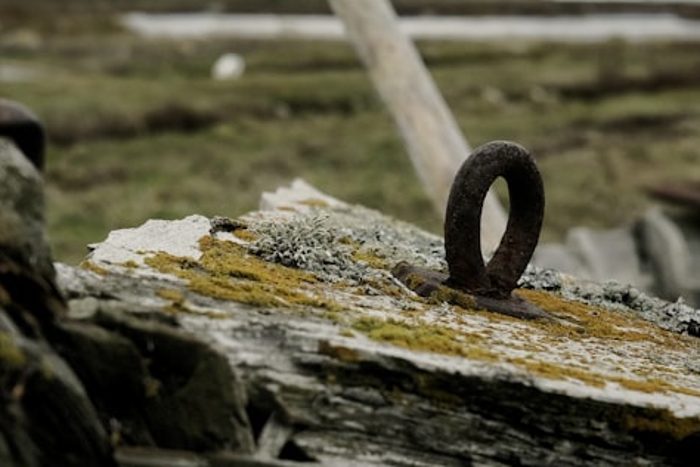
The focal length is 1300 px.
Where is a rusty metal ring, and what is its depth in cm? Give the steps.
Position in the image: (516, 219)
Edges: (479, 294), (507, 141)
Size in pixels = sqrt((507 - 479)**2 + (294 - 141)**2) = 156 px
Actual size ~ 12.7 cm
Depth = focal length * actual size / size in pixels = 1300 * 12.7 / 156 = 105.8 cm
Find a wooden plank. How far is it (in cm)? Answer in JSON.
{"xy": [397, 73], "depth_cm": 219.4}
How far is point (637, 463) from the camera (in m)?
0.874
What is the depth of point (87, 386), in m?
0.777
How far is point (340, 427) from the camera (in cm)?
82.5
